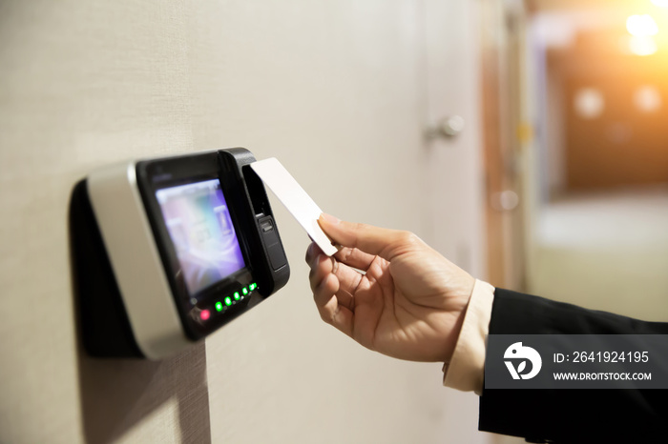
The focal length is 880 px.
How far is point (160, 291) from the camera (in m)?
0.51
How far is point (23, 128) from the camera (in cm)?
48.5
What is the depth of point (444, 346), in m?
0.79
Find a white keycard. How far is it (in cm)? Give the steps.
Position in the image: (294, 200)
Edges: (262, 160), (334, 252)
Size in the image = √((334 − 262)² + (252 − 160)²) = 117 px
Actual size ≈ 8.6 cm
Depth = focal length × actual size ÷ size in the image = 880 × 8.6 ÷ 117 = 64.7 cm
